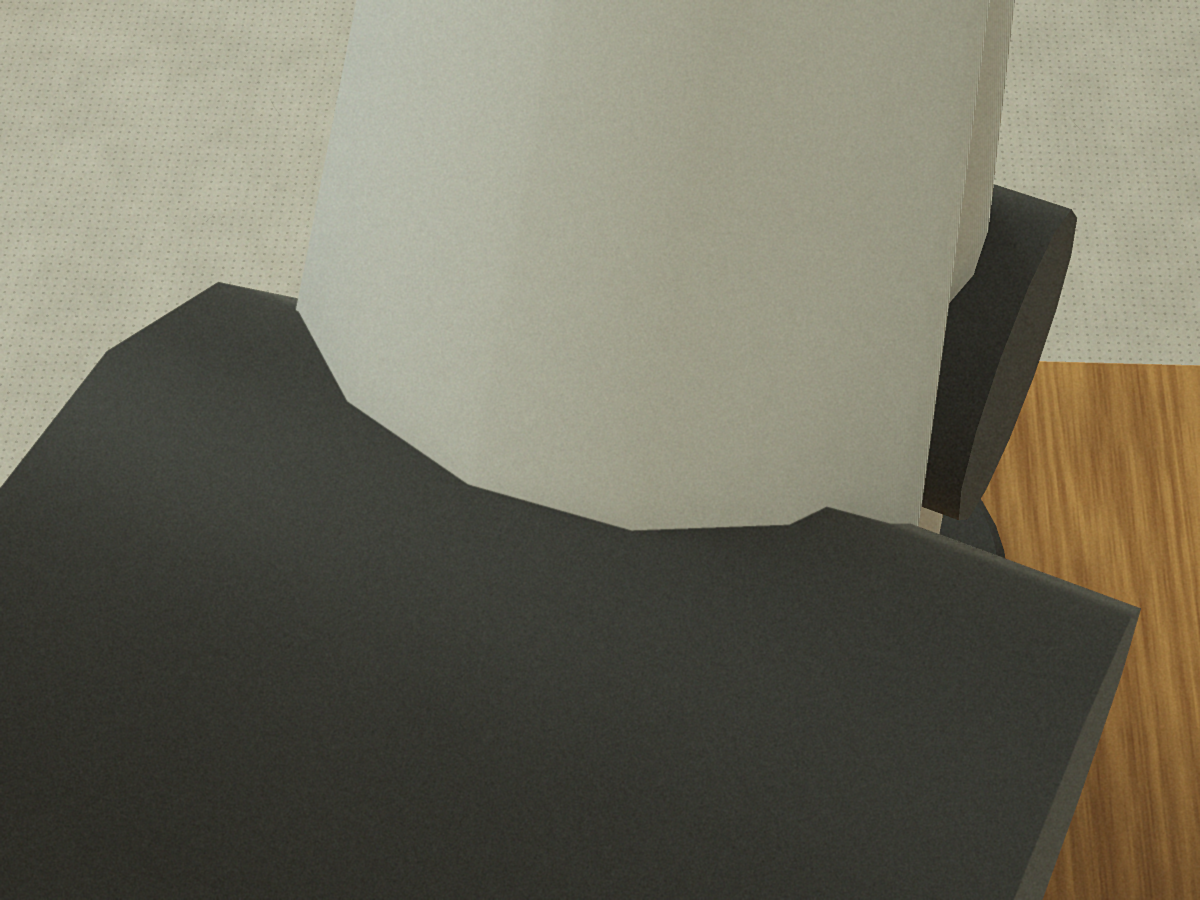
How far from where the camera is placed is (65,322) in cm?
203.6

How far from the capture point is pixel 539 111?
0.835 ft

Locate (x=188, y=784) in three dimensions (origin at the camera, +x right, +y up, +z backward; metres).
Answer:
(-0.042, -0.034, -0.233)

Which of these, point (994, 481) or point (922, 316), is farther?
point (994, 481)

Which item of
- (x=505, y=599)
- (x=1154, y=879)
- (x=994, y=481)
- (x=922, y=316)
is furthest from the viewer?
(x=994, y=481)

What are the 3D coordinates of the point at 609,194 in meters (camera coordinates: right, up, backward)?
(0.001, 0.028, -0.252)

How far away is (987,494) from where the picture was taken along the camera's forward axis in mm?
921

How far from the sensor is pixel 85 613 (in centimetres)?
23.9

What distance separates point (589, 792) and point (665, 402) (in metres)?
0.05

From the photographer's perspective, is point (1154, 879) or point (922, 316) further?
point (1154, 879)

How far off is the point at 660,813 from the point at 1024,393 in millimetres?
568

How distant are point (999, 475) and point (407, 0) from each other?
26.97 inches

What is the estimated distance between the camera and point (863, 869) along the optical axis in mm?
217

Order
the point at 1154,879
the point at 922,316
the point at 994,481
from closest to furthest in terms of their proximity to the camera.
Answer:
the point at 922,316
the point at 1154,879
the point at 994,481

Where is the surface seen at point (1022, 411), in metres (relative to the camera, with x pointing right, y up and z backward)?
(0.175, 0.016, -0.946)

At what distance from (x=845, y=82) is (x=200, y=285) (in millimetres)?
1844

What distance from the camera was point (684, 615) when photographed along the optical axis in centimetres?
23.5

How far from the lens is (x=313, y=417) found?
9.94 inches

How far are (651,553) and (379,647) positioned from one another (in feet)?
0.10

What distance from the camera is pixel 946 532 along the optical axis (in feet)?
2.85

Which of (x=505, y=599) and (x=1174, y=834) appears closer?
(x=505, y=599)

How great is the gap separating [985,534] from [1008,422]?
118 millimetres

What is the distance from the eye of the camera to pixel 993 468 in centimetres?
76.3
